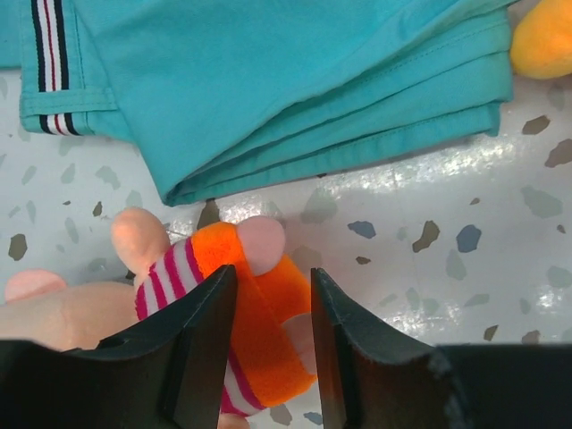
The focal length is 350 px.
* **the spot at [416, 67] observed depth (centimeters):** 15.7
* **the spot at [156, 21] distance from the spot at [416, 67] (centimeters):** 12.6
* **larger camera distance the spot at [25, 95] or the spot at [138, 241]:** spot at [25, 95]
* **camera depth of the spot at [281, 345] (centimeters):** 14.1
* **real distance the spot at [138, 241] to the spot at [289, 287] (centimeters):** 6.8
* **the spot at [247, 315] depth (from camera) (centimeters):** 14.1
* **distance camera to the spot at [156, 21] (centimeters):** 16.8
